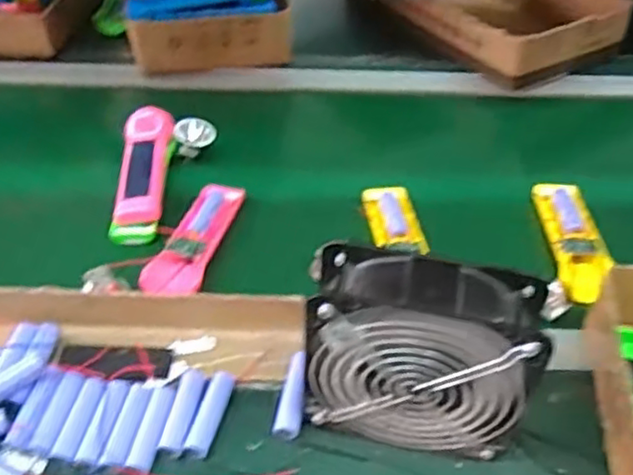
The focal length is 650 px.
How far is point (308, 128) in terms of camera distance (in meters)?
1.074

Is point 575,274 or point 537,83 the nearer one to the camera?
point 575,274

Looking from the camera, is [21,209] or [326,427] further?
[21,209]

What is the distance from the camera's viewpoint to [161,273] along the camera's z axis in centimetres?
58.4

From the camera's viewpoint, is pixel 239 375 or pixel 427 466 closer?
pixel 427 466

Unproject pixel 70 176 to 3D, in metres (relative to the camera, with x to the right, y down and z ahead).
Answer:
(-0.498, -0.124, 1.320)

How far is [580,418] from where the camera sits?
504 millimetres

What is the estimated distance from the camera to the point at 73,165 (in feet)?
4.300

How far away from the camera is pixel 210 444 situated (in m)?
0.477

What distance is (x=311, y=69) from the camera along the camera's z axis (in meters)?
0.904

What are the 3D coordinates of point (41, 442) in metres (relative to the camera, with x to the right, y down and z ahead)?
(-0.198, 0.147, 0.468)

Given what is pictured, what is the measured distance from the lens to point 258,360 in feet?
1.735

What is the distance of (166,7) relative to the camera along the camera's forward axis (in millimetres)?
816

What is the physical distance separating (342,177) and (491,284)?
70.6 centimetres

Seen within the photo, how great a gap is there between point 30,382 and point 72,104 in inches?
33.97

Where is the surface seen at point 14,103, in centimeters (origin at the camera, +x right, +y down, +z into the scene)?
(-55.3, -24.5, 119.5)

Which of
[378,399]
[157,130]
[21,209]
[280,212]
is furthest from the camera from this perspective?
[21,209]

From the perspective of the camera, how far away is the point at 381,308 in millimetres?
394

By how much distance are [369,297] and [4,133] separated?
1.046 m

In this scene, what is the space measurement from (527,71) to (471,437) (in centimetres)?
54.3

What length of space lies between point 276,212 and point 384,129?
23.3 cm

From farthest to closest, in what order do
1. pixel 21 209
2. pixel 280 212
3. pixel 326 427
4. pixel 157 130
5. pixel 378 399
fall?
1. pixel 21 209
2. pixel 280 212
3. pixel 157 130
4. pixel 326 427
5. pixel 378 399

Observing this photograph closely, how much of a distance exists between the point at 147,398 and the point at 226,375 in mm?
61
